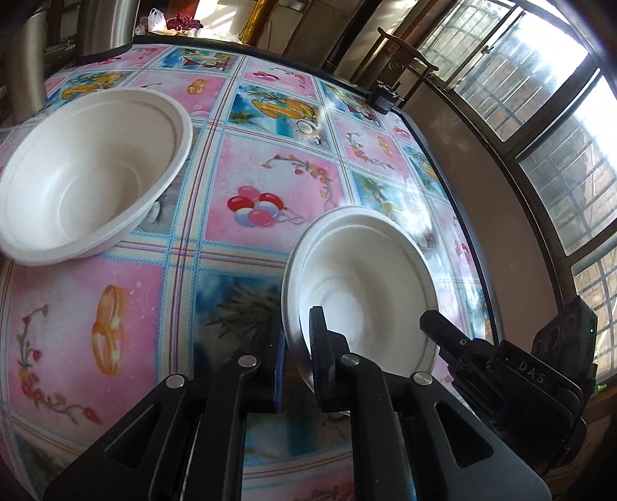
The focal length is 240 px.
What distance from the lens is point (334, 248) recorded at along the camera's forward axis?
157 mm

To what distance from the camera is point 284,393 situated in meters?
0.129

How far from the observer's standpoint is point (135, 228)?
133 millimetres

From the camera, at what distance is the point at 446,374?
18.5 cm

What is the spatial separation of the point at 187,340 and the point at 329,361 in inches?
3.42

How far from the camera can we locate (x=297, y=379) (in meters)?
0.136

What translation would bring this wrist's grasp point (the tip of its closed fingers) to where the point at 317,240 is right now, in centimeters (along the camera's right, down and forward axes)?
(1.2, -4.2, 0.5)

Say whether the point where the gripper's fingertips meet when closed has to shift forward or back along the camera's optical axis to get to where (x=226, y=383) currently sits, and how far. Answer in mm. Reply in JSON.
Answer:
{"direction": "back", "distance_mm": 66}

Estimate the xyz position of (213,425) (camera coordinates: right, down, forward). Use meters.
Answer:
(-0.022, 0.045, 0.047)

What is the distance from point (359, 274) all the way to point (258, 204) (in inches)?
3.73

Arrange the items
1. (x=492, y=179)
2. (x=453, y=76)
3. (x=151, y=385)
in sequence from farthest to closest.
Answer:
1. (x=453, y=76)
2. (x=492, y=179)
3. (x=151, y=385)

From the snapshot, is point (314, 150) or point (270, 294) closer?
point (270, 294)

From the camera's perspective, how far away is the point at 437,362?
0.613ft

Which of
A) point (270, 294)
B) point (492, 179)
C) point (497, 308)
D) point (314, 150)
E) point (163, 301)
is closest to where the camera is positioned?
point (163, 301)

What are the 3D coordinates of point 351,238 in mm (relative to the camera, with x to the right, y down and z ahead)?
(38, -10, 160)

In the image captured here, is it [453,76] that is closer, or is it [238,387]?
[238,387]

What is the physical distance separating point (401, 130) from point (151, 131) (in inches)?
18.90

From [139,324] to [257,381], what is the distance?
88mm

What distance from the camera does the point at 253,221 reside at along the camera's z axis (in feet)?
0.571

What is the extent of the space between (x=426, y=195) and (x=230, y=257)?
12.03 inches

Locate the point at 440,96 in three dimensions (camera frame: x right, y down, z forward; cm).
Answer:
(87.4, -95.2, 101.1)

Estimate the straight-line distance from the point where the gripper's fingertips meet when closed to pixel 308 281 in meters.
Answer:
0.025

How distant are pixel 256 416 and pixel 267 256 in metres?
0.107

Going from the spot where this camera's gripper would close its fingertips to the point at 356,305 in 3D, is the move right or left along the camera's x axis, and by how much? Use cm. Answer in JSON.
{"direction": "right", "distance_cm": 4.4}

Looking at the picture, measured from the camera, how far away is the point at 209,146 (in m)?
0.191

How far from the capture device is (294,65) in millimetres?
386
